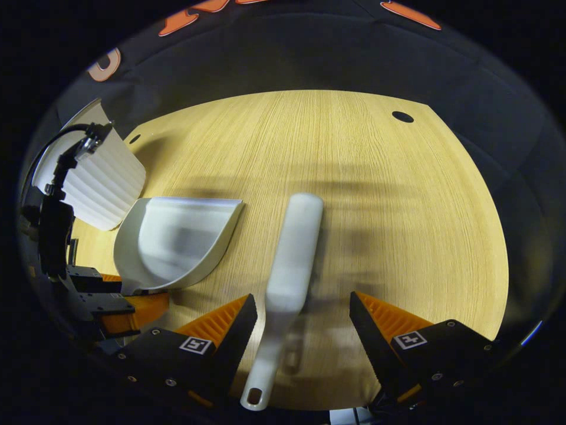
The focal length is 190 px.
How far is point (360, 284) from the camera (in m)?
0.18
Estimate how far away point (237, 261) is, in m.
0.21
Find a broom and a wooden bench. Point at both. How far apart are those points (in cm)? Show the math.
Broom: at (289, 265), depth ≈ 16.2 cm
Wooden bench: at (377, 195), depth ≈ 22.2 cm
Gap across the image ≈ 13.8 cm
Depth gap = 22.2 − 16.2 = 6.0 cm
Straight-line distance = √(gap across the image² + depth gap²) = √(13.8² + 6.0²) = 15.0 cm
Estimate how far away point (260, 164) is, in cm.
25.9
